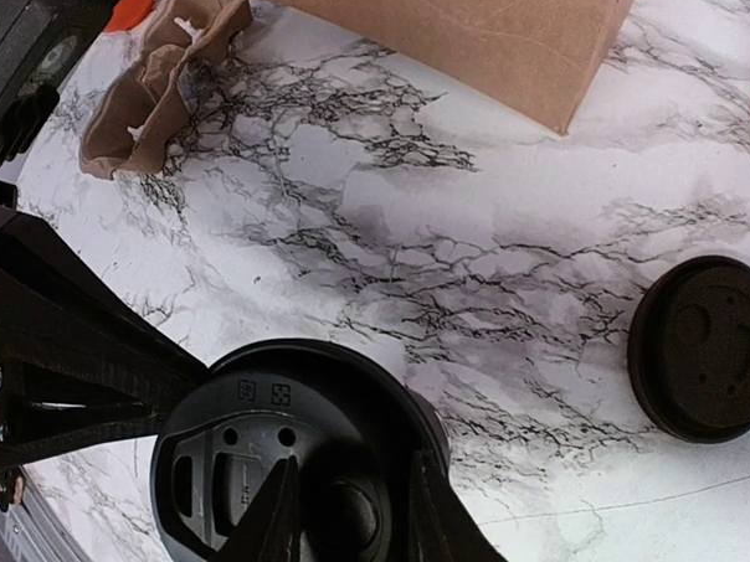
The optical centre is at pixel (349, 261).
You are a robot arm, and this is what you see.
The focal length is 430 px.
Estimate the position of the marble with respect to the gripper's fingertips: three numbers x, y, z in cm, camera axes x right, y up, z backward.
[-0.1, 8.8, -15.6]

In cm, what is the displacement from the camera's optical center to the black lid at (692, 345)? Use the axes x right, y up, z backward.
[15.0, -3.7, -14.3]

